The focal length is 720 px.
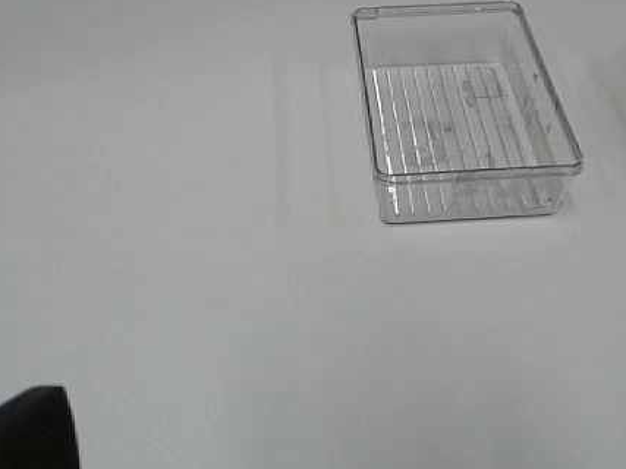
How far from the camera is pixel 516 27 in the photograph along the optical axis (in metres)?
0.556

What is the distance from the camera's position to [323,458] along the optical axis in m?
0.372

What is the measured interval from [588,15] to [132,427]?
50.8 centimetres

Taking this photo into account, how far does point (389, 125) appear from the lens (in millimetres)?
546

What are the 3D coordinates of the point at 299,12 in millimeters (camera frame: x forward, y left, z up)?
(647, 11, 197)

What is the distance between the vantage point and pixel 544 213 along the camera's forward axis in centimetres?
47.4

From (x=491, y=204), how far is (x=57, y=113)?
0.332 metres

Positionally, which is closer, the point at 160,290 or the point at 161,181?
the point at 160,290

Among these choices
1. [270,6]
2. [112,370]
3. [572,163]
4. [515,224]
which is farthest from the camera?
[270,6]

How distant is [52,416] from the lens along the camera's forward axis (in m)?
0.113

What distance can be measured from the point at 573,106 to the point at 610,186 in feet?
0.291

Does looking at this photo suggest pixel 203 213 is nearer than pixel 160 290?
No

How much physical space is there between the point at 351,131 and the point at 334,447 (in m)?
0.251

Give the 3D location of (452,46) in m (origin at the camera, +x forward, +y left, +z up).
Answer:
(0.586, -0.114, 0.154)

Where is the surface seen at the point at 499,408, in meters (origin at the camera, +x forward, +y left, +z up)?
(0.386, -0.101, -0.094)

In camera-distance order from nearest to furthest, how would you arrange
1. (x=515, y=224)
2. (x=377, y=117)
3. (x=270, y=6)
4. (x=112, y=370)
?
(x=112, y=370) < (x=515, y=224) < (x=377, y=117) < (x=270, y=6)

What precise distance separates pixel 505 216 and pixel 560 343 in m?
0.101

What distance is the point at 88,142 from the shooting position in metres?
0.542

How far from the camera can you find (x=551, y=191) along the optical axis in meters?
0.459

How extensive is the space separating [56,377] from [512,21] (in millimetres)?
412

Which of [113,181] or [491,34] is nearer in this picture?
[113,181]

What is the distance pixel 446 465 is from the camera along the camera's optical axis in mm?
366

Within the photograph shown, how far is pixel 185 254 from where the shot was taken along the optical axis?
0.469 meters
